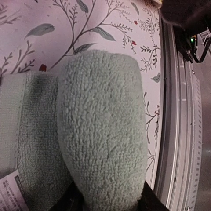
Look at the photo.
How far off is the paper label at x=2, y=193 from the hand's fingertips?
~7.0 cm.

